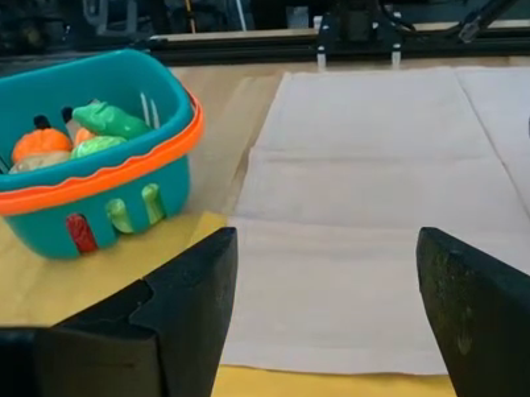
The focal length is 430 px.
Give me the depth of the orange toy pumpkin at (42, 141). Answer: 404 mm
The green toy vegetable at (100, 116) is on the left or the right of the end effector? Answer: left
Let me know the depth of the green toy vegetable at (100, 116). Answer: 364 mm
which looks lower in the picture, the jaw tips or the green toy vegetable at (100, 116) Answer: the jaw tips
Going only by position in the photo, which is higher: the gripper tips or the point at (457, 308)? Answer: the gripper tips
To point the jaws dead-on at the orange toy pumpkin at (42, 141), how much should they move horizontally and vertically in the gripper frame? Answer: 248 mm left, 54 mm down
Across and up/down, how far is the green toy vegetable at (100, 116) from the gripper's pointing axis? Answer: 174 mm left, 23 mm down
